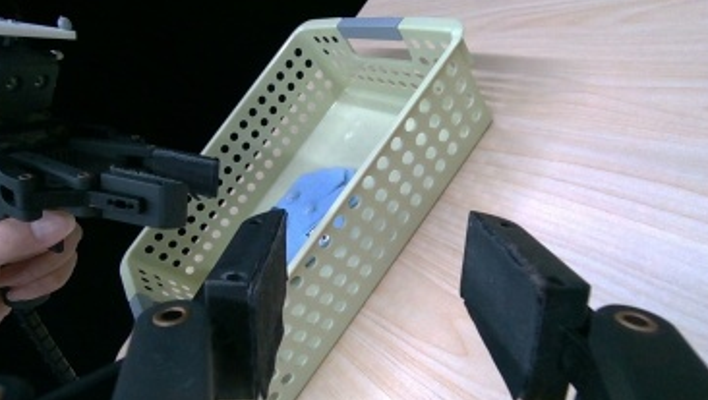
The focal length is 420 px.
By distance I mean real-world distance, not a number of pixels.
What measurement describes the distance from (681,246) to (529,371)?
189 millimetres

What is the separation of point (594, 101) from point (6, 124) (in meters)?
0.347

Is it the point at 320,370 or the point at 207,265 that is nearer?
the point at 320,370

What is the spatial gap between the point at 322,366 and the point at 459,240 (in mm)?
131

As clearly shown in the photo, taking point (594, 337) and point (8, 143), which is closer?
point (594, 337)

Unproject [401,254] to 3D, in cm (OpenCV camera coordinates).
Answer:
(3.4, 3.9, 30.7)

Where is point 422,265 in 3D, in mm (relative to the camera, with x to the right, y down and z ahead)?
(47, 45, 291)

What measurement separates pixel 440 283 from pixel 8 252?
0.246 metres

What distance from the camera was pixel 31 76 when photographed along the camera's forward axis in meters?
0.218

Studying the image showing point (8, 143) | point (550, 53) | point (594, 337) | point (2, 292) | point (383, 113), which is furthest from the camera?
point (383, 113)

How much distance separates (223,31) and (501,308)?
883 mm

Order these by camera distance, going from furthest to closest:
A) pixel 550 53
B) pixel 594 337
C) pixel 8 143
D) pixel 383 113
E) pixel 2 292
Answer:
pixel 383 113
pixel 550 53
pixel 2 292
pixel 8 143
pixel 594 337

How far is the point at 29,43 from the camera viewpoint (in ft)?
0.727

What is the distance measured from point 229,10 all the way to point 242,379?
0.891 meters

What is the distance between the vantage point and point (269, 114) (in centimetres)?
42.0

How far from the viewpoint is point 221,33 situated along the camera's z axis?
83.6cm

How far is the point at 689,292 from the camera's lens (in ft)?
0.657

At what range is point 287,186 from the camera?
432 millimetres

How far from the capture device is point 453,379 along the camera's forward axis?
0.786ft

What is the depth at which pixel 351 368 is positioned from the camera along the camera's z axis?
0.923 ft

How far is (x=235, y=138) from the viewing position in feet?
1.380

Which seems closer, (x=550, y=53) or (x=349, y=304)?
(x=349, y=304)

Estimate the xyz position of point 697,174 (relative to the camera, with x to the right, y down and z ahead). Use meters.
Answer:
(0.177, -0.013, 0.225)
